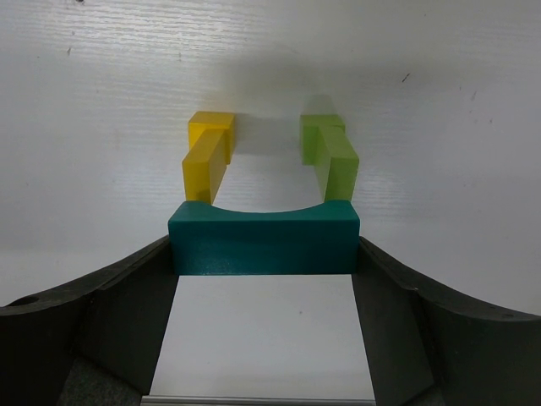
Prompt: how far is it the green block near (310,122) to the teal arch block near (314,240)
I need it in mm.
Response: About 93 mm.

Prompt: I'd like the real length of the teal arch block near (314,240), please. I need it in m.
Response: About 0.075 m.

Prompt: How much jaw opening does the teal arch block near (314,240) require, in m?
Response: About 0.025 m.

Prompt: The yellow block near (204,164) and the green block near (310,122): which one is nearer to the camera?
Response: The yellow block.

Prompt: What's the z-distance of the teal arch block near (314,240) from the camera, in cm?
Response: About 13.1 cm.

